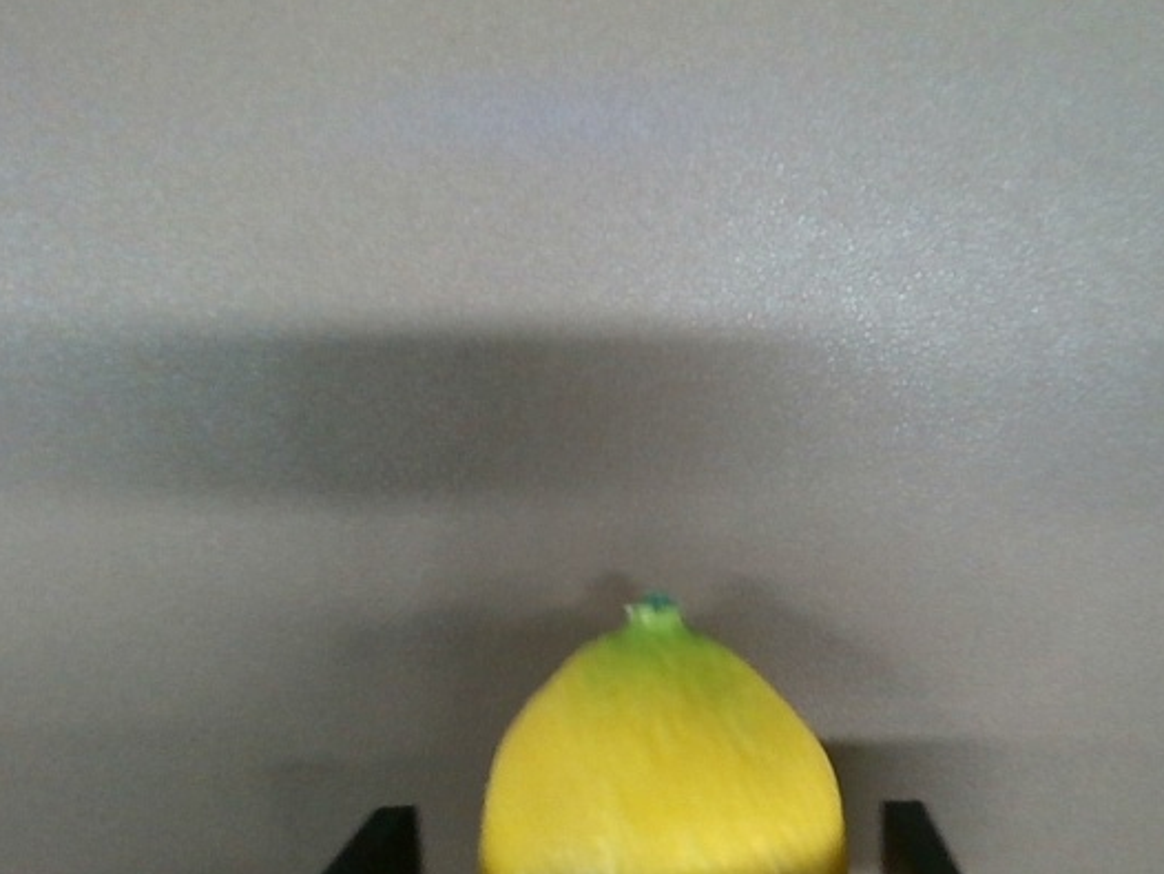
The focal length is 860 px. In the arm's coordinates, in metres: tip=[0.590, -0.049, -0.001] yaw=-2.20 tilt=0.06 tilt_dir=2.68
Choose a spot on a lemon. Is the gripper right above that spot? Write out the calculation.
Lemon: pixel (662, 848)
Going straight down, the gripper lands at: (652, 822)
Gap right in the picture: about 0.004 m
Gap up in the picture: about 0.023 m (as if seen from straight overhead; perspective puts the point's pixel below the landing spot)
Picture right, in the arm's axes = (cos(yaw), sin(yaw)) = (cos(-2.20), sin(-2.20)) = (-0.589, -0.808)
Picture up, in the arm's axes = (-sin(yaw), cos(yaw)) = (0.808, -0.589)
Move = gap right * picture right + gap up * picture up = 0.004 * (-0.589, -0.808) + 0.023 * (0.808, -0.589) = (0.016, -0.017) m
Target = tip + move = (0.590, -0.049) + (0.016, -0.017) = (0.606, -0.066) m
Distance to move = sqrt(0.016^2 + (-0.017)^2) = 0.023 m
Lined up (within 0.02 m)? 0.023 >= 0.02, so no
